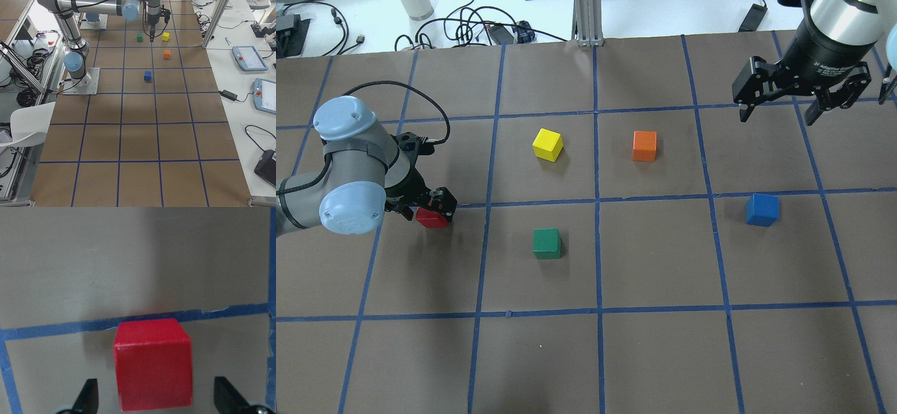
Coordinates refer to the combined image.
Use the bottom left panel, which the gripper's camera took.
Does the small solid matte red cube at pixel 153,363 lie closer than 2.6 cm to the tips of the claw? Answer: No
